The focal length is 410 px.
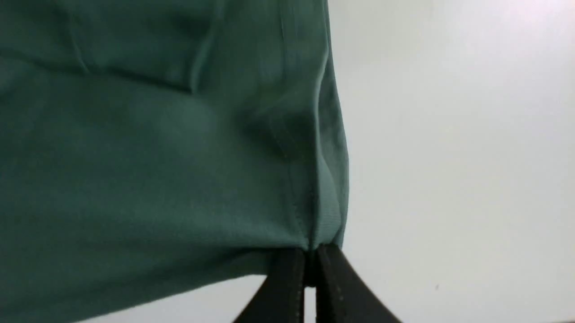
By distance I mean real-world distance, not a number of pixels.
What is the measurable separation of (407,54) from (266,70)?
8.8cm

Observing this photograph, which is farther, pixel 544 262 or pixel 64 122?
pixel 544 262

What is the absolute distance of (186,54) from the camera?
0.19 m

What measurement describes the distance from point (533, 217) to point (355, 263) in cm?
11.9

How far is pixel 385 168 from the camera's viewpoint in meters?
0.25

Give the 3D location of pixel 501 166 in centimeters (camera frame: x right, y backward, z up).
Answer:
(12.7, -25.4, 0.1)

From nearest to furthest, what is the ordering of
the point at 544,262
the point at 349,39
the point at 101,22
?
the point at 101,22 → the point at 349,39 → the point at 544,262

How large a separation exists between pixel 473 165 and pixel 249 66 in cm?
15.1

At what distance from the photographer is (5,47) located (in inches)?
6.99

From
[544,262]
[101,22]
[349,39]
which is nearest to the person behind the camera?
[101,22]

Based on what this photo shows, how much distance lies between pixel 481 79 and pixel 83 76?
0.696 feet

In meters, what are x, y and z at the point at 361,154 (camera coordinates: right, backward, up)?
(0.039, -0.242, 0.009)

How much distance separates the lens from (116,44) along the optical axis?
0.18 m

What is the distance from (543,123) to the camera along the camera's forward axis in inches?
9.85

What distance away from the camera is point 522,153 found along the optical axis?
25.3cm

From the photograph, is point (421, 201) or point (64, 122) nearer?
point (64, 122)

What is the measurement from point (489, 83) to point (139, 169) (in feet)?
0.65

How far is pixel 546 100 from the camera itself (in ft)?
0.81

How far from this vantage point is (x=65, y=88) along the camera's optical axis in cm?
18.8

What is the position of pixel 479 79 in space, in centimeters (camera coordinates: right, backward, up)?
(10.7, -23.9, 5.2)

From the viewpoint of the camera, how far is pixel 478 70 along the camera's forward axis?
23.8cm

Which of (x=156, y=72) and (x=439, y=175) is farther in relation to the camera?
(x=439, y=175)
